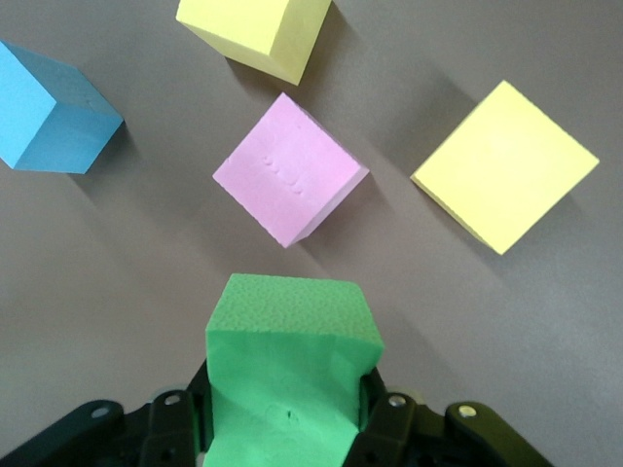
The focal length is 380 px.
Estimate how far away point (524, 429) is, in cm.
25.7
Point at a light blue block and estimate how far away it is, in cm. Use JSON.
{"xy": [56, 122], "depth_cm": 24.7}
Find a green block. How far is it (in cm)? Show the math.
Position in the image: (293, 342)
Endpoints: (209, 370), (366, 372)
Size in pixels = sqrt((366 - 209)^2 + (372 - 370)^2) = 157 px
True size: about 5.3 cm
Depth = focal length * true size / size in pixels = 380 * 5.3 / 157 = 12.8 cm
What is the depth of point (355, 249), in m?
0.27
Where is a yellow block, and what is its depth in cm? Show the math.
Position in the image: (509, 162)
Endpoints: (459, 126), (547, 209)
Size in pixels = sqrt((547 - 459)^2 + (209 - 126)^2) = 121 px
True size: about 5.9 cm
Depth = focal length * true size / size in pixels = 380 * 5.9 / 121 = 18.5 cm
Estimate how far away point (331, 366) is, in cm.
12.8
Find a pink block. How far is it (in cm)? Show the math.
Position in the image: (288, 172)
Endpoints: (251, 214), (325, 132)
Size in pixels = sqrt((325 - 251)^2 + (214 - 132)^2) = 110 px
True size: about 6.1 cm
Depth = focal length * true size / size in pixels = 380 * 6.1 / 110 = 21.1 cm
